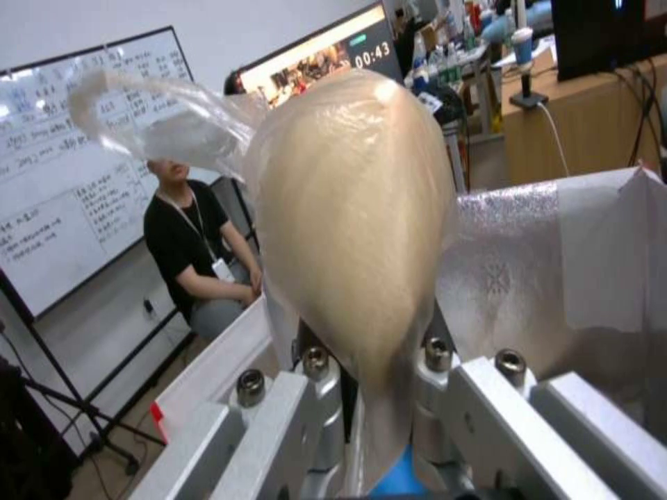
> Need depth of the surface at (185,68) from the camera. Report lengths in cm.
Maybe 250.3 centimeters.
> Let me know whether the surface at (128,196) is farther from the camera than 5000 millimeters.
no
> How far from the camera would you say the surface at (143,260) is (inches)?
95.9 inches from the camera.
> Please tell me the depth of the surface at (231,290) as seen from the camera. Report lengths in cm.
Its depth is about 163.5 centimeters.
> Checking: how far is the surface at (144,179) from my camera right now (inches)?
About 89.5 inches from the camera.
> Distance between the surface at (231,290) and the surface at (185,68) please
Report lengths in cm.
158.1 centimeters
